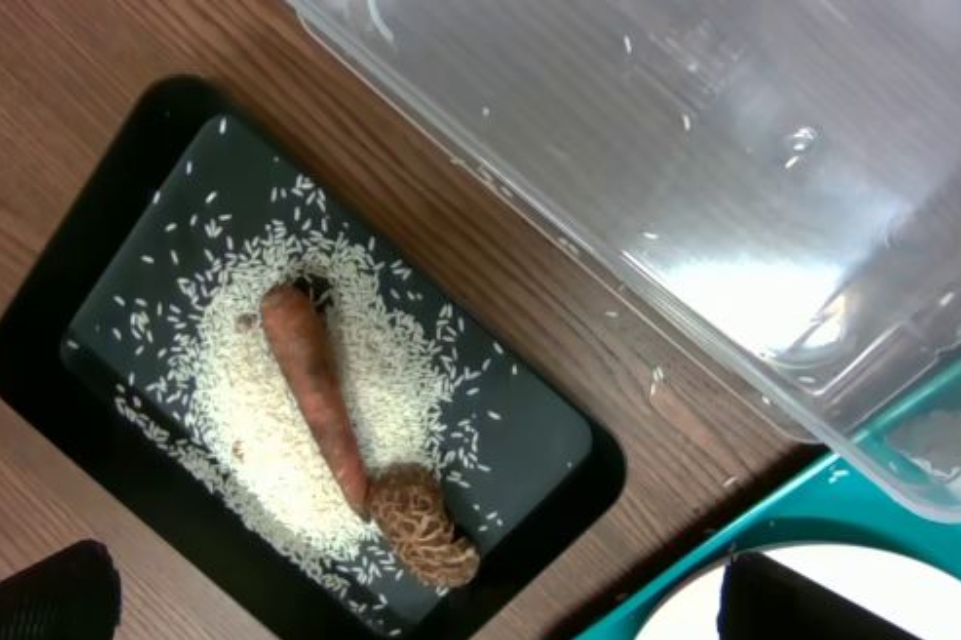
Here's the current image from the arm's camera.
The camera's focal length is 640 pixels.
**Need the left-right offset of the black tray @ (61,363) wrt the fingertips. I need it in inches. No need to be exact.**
Left by 8 inches

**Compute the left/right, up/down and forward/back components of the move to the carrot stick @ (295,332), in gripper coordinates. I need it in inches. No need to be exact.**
Left by 2 inches, down by 2 inches, forward by 8 inches

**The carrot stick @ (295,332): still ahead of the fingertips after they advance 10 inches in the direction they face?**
No

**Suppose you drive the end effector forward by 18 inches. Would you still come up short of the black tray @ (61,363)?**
No

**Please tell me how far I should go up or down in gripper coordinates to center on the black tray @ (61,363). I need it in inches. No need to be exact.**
Down by 3 inches

